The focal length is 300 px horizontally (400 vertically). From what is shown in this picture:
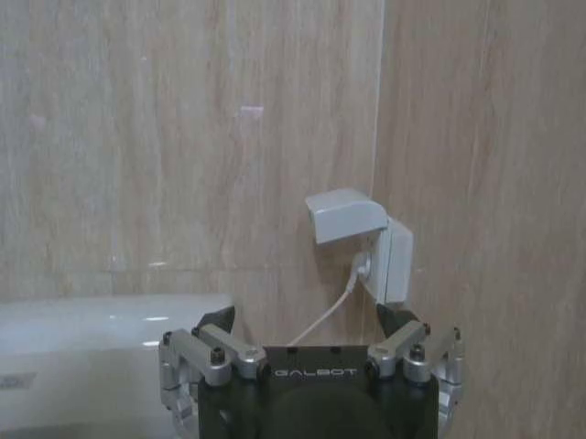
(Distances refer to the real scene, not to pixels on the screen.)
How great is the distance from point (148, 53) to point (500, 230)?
520mm

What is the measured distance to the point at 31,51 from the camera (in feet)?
1.468

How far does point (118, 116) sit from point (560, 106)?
1.848 ft

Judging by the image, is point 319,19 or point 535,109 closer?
point 535,109

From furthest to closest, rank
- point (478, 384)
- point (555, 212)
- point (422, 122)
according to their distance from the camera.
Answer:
point (422, 122)
point (478, 384)
point (555, 212)

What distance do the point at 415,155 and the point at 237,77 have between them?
299mm

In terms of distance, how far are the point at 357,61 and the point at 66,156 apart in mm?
498

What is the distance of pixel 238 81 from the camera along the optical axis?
0.492 metres

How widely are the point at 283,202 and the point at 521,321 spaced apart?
1.243 ft

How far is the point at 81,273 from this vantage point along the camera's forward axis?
0.505m

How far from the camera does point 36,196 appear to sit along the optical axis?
47.5cm

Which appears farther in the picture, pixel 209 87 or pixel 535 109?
pixel 209 87

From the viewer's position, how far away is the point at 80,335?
34.9 centimetres

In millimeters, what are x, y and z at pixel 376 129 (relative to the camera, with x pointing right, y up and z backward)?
(147, 131, -543)

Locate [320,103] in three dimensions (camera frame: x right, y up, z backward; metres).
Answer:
(0.043, 0.157, -0.515)

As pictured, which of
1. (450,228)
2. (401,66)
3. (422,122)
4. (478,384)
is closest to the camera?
(478,384)

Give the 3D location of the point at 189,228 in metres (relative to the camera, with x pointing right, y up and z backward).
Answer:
(-0.191, -0.005, -0.531)

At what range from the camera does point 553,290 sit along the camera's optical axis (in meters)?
0.246

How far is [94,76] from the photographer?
465 millimetres

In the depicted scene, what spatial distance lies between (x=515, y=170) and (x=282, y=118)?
0.342 metres

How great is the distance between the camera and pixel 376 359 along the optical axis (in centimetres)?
13.2

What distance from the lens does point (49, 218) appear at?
484mm

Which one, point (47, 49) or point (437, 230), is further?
point (47, 49)
